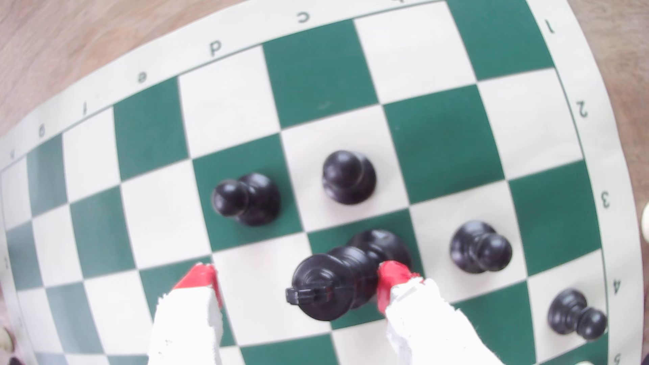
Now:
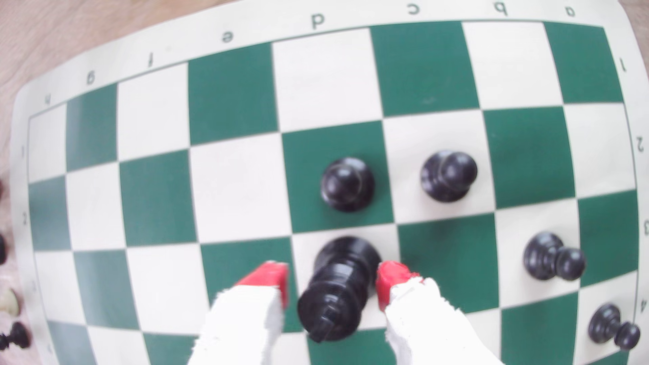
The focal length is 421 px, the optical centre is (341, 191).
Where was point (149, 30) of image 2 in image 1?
[82, 81]
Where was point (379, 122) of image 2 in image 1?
[277, 134]
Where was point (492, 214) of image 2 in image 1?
[406, 210]
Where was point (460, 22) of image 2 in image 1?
[352, 20]
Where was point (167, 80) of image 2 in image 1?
[98, 125]
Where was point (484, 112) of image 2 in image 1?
[384, 106]
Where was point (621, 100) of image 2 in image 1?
[551, 65]
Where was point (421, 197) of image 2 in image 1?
[326, 203]
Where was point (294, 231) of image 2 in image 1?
[213, 250]
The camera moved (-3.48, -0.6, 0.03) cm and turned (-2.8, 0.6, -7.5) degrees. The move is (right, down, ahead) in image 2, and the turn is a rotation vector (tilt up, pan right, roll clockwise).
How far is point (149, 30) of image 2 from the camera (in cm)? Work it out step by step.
Match in image 1: (82, 81)
Lens distortion: too large to triangulate
Depth by eye ≈ 15.7 cm
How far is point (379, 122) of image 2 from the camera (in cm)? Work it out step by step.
Match in image 1: (277, 134)
Lens distortion: small
Without the rotation = (277, 134) rotated by (2.8, -0.6, 7.5) degrees = (281, 105)
Shift in x = 281 − 379 = -98 px
Pixels from centre = 281 − 341 = -60 px
Depth = (focal length × move right − pixels from centre × move ahead) / shift = (421 × (-3.48) − (-60) × 0.03) / (-98) = (-1465.08 − (-1.8)) / (-98) = -1463.28 / (-98) = 14.9 cm
